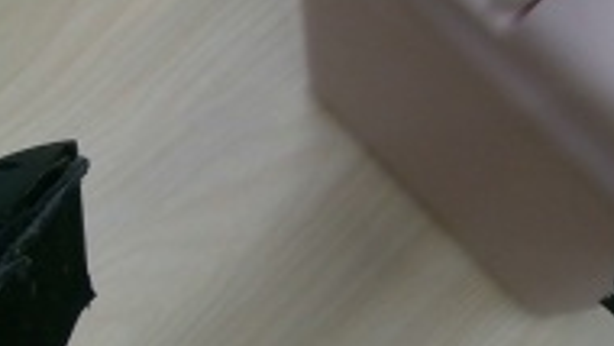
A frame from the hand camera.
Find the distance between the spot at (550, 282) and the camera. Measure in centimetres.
24 cm
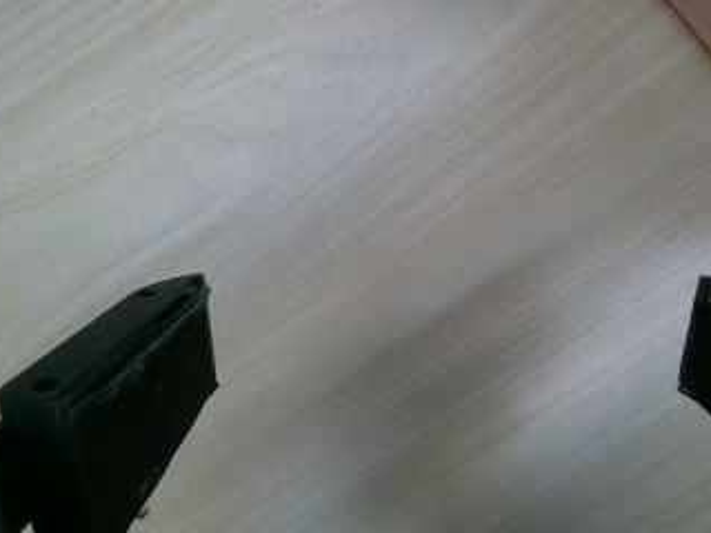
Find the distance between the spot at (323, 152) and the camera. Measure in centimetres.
14 cm
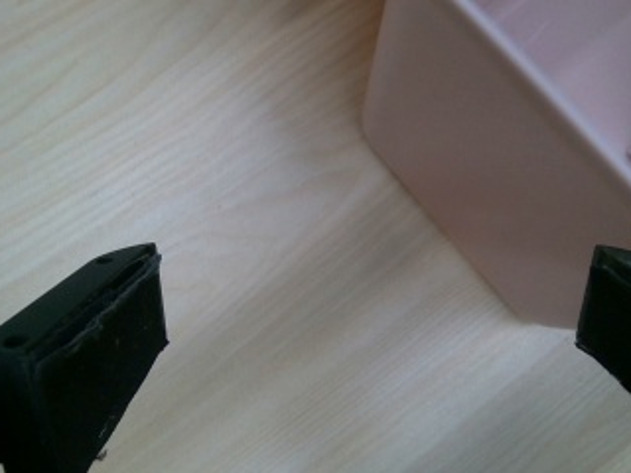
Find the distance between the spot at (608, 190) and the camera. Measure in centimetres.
11 cm
